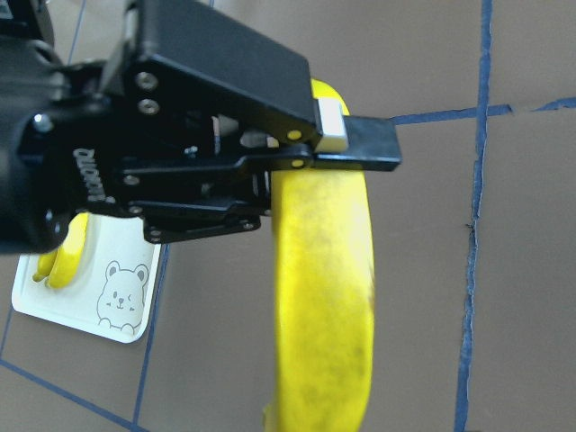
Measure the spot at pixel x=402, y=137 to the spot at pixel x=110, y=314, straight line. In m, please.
Approx. 0.486m
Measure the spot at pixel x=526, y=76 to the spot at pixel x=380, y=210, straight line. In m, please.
Approx. 0.179m
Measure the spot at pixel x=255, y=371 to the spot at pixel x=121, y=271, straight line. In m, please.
Approx. 0.283m
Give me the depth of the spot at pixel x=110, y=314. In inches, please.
Approx. 24.4in
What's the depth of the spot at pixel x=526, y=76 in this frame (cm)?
Approx. 37.7cm
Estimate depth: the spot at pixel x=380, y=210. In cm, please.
Approx. 42.6cm
